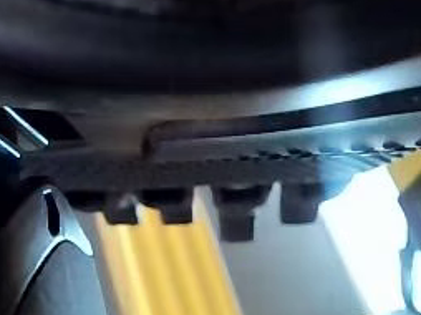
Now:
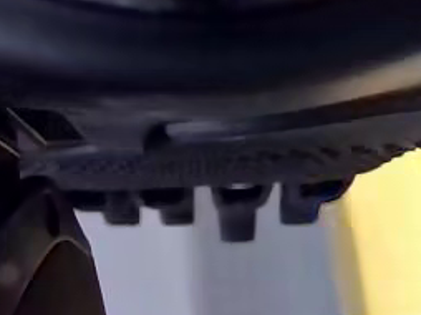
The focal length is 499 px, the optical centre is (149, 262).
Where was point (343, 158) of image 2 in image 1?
on the gripper
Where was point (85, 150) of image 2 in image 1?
on the gripper
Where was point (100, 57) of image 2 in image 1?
on the gripper
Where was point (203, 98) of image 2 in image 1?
on the gripper
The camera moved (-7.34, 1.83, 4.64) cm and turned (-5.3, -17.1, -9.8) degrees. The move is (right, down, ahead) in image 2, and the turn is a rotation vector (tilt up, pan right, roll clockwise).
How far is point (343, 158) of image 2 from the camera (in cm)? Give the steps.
Same point in image 1: it moves with the camera, so can't triangulate
Estimated depth ≈ 7.8 cm
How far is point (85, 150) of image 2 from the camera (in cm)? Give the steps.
Same point in image 1: it moves with the camera, so can't triangulate
Estimated depth ≈ 7.6 cm
